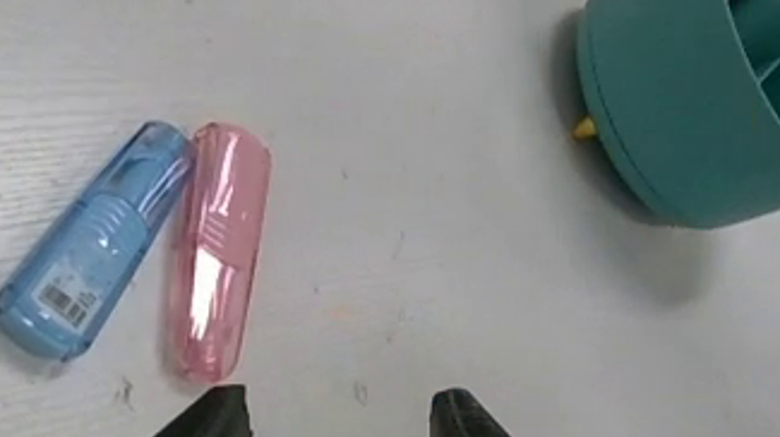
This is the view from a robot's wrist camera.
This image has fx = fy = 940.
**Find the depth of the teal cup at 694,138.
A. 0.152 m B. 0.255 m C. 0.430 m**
C

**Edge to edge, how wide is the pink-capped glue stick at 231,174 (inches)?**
0.9 in.

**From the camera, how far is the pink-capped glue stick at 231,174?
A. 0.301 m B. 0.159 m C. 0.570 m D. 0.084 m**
A

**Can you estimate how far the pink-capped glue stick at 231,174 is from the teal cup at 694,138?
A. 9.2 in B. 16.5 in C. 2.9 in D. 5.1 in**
A

